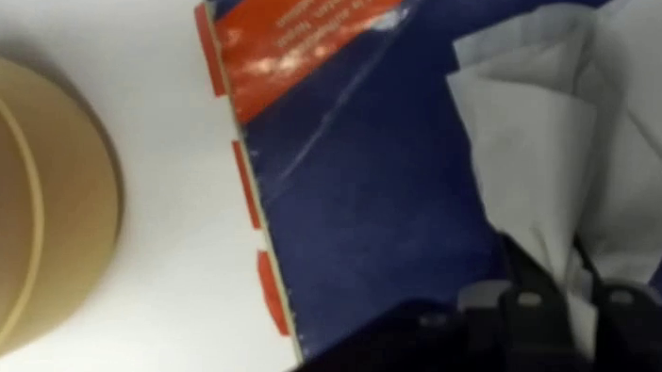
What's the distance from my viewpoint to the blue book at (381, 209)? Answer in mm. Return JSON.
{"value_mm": 177}
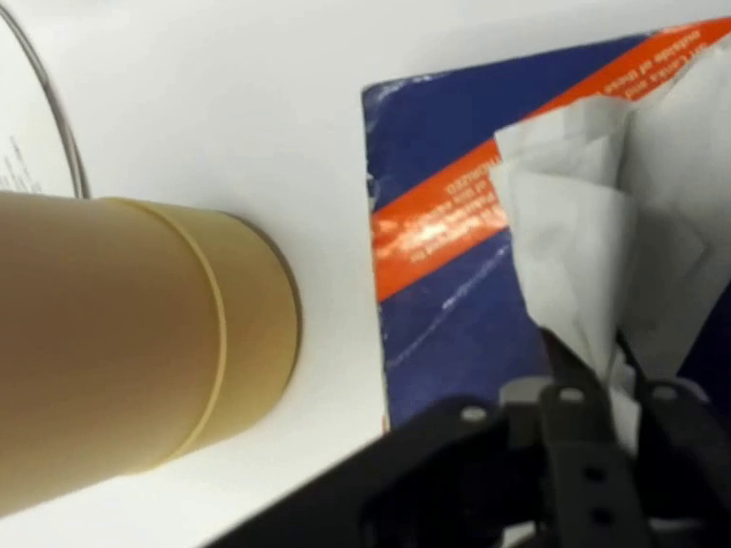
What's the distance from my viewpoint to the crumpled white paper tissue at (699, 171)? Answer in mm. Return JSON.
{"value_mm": 158}
